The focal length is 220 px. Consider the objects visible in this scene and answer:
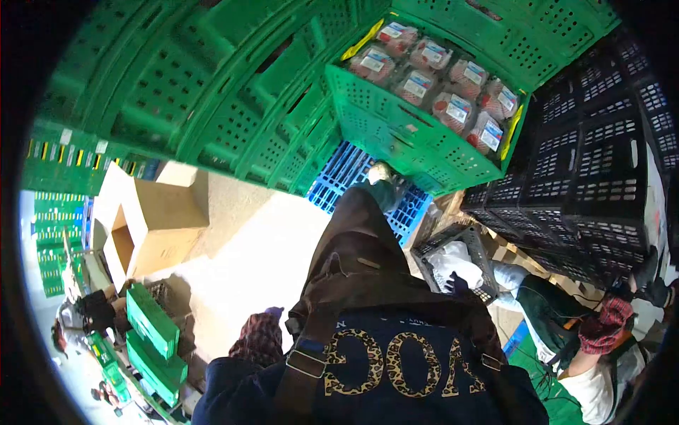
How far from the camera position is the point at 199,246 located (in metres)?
1.369

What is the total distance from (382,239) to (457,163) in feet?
1.121

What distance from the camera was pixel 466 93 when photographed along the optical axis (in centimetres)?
54.4

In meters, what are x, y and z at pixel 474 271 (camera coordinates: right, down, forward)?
(0.753, 0.342, 1.179)

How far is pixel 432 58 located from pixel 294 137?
1.772ft

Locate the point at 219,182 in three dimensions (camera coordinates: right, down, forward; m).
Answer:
(-0.993, -0.249, 1.373)

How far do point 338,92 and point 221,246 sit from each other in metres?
1.308

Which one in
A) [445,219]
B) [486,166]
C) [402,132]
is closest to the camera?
[486,166]

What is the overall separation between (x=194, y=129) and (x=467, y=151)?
0.653 m

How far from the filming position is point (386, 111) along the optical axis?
0.622 metres

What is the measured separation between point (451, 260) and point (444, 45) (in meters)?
1.131

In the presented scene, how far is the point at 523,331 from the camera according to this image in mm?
1321

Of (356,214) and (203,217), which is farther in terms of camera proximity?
(203,217)

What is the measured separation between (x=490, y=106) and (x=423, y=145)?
28.4cm

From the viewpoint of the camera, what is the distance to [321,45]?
1.447ft

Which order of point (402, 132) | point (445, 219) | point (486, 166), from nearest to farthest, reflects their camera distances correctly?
point (486, 166) < point (402, 132) < point (445, 219)

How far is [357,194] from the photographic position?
0.638 m

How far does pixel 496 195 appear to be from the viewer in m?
0.844

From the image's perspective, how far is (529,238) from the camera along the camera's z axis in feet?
2.968

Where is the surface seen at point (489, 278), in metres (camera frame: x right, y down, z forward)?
(0.825, 0.375, 1.097)

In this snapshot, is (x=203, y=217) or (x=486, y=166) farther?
(x=203, y=217)

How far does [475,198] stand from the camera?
1.054 meters
